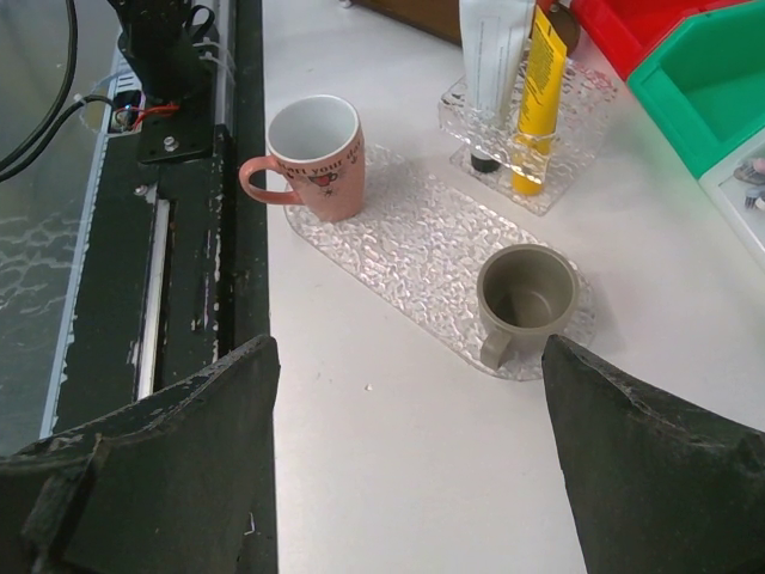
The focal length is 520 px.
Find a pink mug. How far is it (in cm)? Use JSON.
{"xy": [316, 132], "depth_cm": 40.0}
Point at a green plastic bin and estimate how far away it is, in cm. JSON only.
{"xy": [762, 59], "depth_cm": 47.6}
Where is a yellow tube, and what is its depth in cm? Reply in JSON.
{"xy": [548, 56], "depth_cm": 32.4}
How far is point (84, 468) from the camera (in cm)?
6.0
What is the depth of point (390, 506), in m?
0.331
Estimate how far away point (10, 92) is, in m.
0.558
